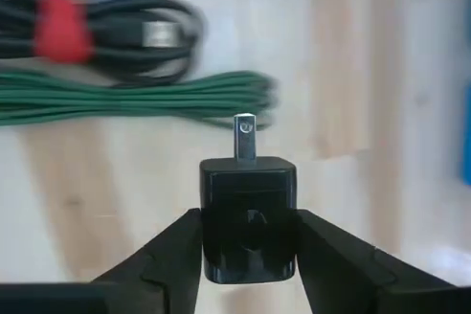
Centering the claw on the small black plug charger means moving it 2 millimetres to the left and 7 millimetres up.
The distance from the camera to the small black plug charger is 97 millimetres.
